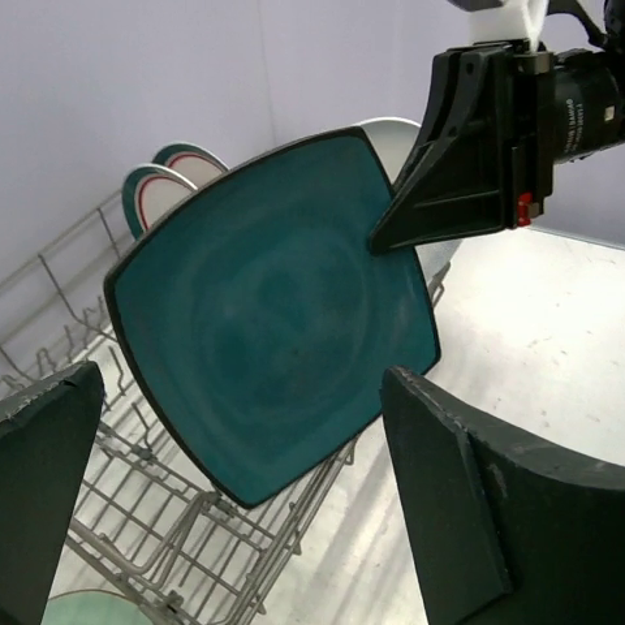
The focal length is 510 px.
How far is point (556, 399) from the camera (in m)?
0.602
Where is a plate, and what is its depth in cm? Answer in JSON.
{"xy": [259, 318], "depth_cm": 29.2}
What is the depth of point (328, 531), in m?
0.535
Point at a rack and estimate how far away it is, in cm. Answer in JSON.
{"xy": [195, 559], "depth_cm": 51.6}
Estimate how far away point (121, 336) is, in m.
0.254
